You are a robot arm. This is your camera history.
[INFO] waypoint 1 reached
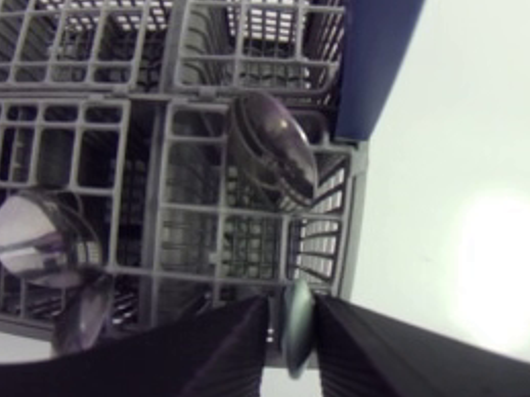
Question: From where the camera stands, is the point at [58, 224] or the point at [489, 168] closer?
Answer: I'd say the point at [58, 224].

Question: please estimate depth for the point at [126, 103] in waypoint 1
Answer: Estimated at 124 millimetres.

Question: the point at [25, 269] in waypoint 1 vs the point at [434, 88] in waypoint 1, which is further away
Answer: Farther: the point at [434, 88] in waypoint 1

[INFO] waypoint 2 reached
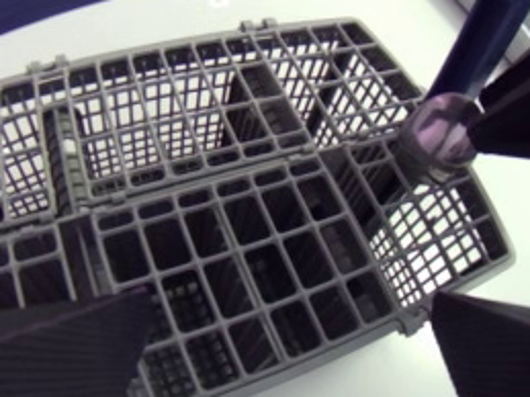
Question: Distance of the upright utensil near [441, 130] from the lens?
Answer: 161 millimetres from the camera.

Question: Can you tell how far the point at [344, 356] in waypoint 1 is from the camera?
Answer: Maybe 75 millimetres.

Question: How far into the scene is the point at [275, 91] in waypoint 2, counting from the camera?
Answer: Looks like 196 millimetres.

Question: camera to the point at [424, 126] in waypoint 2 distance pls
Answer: That's 165 millimetres.

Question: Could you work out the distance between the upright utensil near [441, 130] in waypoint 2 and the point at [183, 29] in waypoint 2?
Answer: Approximately 278 millimetres.

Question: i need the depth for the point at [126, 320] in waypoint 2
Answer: 95 millimetres, roughly.

